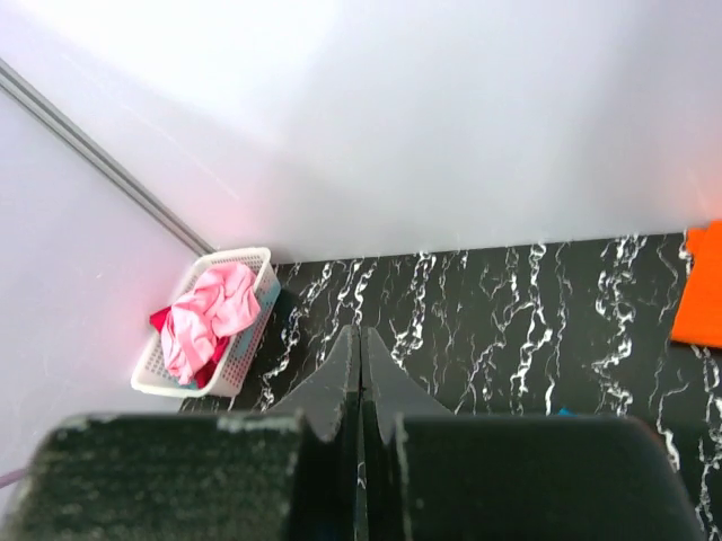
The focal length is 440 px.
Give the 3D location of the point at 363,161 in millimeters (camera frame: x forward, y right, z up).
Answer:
(726, -3, 187)

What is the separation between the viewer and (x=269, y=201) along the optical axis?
88.2 centimetres

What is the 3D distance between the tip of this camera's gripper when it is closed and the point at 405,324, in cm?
68.1

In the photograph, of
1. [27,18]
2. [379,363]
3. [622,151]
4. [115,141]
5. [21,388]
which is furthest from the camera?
[115,141]

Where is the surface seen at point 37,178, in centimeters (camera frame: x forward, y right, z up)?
(79.6, -59.8, 17.7)

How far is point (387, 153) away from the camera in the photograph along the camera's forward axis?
0.699 m

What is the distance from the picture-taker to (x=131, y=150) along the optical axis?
0.850 m

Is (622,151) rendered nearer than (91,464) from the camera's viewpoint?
No

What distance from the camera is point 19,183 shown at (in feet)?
2.533

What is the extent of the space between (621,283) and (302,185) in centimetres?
55.9

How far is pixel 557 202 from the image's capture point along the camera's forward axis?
2.298ft

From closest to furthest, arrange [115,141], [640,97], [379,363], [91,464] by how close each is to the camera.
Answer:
1. [91,464]
2. [379,363]
3. [640,97]
4. [115,141]

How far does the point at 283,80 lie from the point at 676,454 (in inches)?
27.86

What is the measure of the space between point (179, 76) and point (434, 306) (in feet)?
1.856

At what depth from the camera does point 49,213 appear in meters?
0.812

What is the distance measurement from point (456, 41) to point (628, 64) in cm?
19.7

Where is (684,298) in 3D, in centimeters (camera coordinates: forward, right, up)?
(60.3, 44.0, -3.1)

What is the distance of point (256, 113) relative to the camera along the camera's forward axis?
0.692 meters

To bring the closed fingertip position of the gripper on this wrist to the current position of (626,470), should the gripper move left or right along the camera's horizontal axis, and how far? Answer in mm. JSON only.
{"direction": "right", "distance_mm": 20}

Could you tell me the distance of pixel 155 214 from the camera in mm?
986

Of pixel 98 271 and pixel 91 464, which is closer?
pixel 91 464

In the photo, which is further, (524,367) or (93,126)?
(93,126)

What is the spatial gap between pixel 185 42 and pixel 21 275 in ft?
1.669

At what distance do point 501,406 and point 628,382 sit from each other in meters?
0.175

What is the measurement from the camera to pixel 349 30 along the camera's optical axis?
0.544m

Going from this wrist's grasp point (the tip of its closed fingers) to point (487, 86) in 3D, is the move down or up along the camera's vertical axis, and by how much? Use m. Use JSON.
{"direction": "up", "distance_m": 0.261}

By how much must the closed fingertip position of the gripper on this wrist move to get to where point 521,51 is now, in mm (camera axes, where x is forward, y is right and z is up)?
(364, 185, 282)
